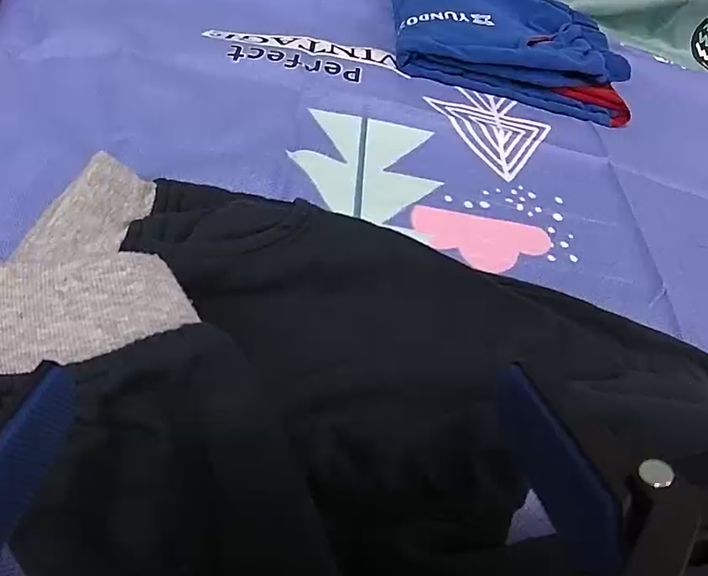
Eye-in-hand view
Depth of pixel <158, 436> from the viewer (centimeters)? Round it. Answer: Approximately 14 cm.
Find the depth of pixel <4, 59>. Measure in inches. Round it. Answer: Roughly 13 in.
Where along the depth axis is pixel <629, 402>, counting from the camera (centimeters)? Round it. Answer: Roughly 18 cm from the viewpoint.
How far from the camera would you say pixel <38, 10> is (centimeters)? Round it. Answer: Around 37 cm.
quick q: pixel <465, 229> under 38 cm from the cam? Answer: Yes.
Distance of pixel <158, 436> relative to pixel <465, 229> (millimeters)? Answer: It comes to 215 mm.
